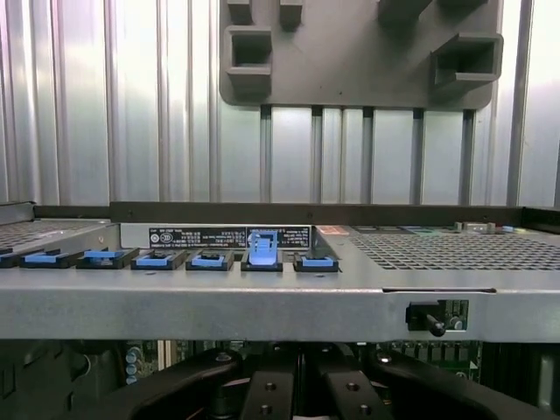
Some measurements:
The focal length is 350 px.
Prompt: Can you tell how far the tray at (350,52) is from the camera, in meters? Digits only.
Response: 0.257

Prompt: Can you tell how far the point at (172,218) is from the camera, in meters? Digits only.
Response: 0.256

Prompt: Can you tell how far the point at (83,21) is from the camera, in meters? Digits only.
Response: 0.256

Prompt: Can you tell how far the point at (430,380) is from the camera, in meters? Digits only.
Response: 0.089

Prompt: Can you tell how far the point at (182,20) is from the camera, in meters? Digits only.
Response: 0.258

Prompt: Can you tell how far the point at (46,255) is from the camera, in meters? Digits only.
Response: 0.129

